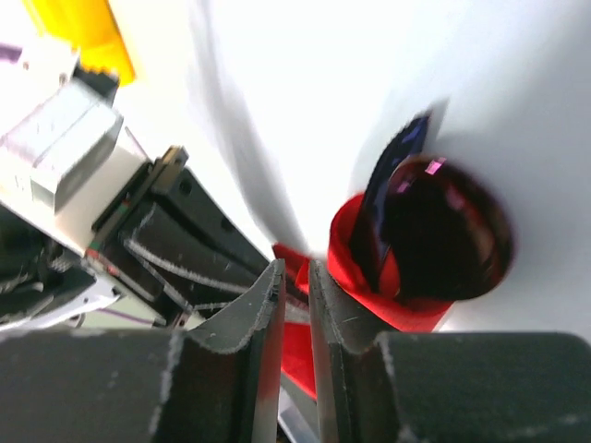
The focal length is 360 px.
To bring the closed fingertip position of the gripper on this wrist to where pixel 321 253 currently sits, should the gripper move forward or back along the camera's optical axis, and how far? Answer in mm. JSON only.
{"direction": "forward", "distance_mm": 43}

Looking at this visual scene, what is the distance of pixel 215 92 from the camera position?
0.708 ft

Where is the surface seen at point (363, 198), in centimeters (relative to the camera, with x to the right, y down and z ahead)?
(2.3, -0.9, 13.0)

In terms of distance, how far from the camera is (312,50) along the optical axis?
11.8 cm

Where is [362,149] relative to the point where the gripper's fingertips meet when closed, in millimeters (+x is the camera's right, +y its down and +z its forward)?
(22, -42, -28)

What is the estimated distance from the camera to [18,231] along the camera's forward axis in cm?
20.3

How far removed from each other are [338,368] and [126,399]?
27mm

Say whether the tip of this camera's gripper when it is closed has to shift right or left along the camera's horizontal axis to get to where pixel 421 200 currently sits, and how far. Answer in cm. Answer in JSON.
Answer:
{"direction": "right", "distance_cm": 3.6}

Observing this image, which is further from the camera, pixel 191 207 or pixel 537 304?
pixel 191 207

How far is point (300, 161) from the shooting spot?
0.163 m

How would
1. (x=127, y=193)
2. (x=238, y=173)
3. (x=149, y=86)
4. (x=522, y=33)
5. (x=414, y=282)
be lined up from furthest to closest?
(x=149, y=86) → (x=238, y=173) → (x=127, y=193) → (x=414, y=282) → (x=522, y=33)

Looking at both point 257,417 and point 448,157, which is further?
point 448,157

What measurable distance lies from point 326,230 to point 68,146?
112mm

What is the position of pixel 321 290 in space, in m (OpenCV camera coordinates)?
(0.006, 0.019, 0.105)

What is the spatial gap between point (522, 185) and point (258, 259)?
15.6 cm

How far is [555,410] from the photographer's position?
30mm

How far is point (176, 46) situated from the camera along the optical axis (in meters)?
0.236

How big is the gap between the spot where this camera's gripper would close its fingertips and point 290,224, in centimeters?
6.4

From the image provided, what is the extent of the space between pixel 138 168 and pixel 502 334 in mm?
192

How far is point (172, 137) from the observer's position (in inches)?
15.69

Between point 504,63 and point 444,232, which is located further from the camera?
point 444,232

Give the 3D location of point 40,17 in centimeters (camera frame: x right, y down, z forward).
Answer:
(-22.5, -18.0, 31.0)

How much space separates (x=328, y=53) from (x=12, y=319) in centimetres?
29.8

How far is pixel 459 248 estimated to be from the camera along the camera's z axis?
9.9 cm

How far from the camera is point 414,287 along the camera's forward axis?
0.408ft

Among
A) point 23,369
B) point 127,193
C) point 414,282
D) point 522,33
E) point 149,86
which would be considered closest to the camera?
point 23,369

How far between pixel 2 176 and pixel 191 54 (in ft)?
0.417
